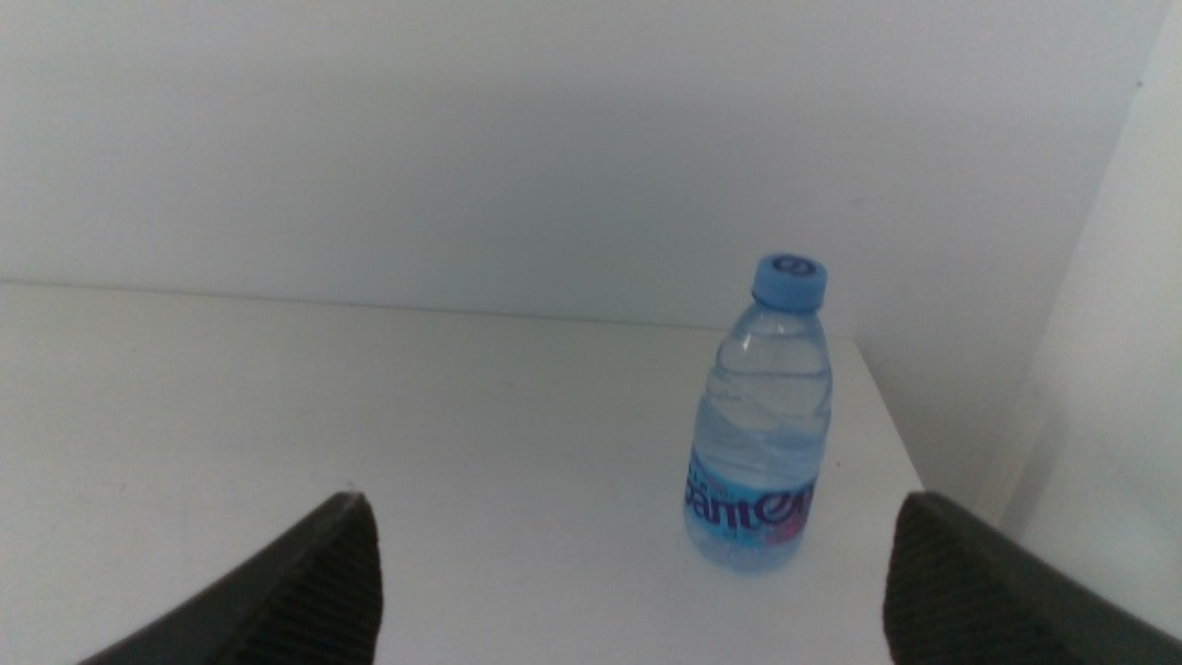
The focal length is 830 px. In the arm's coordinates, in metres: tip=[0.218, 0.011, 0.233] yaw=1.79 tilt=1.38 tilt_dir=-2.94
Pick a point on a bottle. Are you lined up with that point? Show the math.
Bottle: pixel (761, 427)
Where the gripper would land, going straight down: below the picture
Error right in the picture: about 0.083 m
Error up in the picture: about 0.215 m
Picture right, in the arm's axes = (cos(yaw), sin(yaw)) = (cos(1.79), sin(1.79)) = (-0.217, 0.976)
Picture up, in the arm's axes = (-sin(yaw), cos(yaw)) = (-0.976, -0.217)
Move = error right * picture right + error up * picture up = 0.083 * (-0.217, 0.976) + 0.215 * (-0.976, -0.217) = (-0.228, 0.034) m
Target = tip + move = (0.218, 0.011) + (-0.228, 0.034) = (-0.010, 0.045) m
Distance to move = sqrt((-0.228)^2 + 0.034^2) = 0.231 m
Lined up (within 0.02 m)? 0.231 >= 0.02, so no
